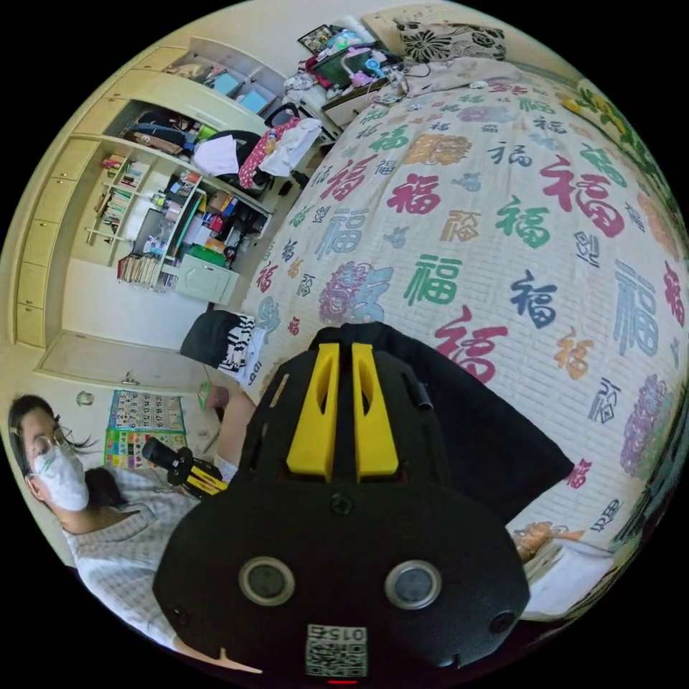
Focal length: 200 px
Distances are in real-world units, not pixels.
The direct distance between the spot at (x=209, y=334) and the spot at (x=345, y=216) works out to 0.471 meters.
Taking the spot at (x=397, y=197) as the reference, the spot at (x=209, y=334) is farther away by 0.123 meters.
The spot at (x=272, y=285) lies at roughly 0.578 meters from the camera.
